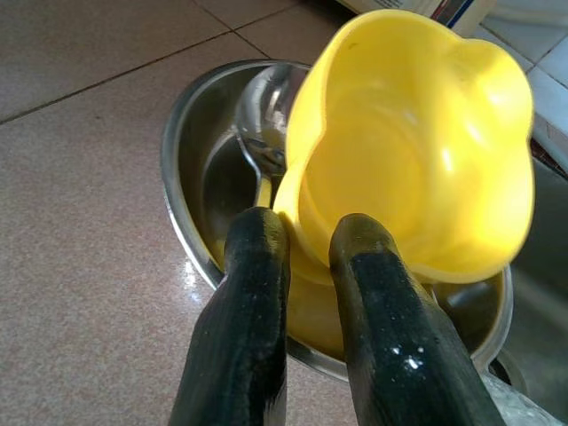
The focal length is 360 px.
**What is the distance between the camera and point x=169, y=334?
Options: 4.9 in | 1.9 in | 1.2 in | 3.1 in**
4.9 in

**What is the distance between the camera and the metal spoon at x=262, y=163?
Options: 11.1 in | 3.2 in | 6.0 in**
6.0 in

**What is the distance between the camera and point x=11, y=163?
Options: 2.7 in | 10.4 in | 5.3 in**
5.3 in

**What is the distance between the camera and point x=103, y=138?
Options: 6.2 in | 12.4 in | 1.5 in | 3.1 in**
6.2 in

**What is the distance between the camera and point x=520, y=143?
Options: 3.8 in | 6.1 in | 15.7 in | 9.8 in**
6.1 in

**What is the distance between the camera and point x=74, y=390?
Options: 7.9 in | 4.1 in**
4.1 in

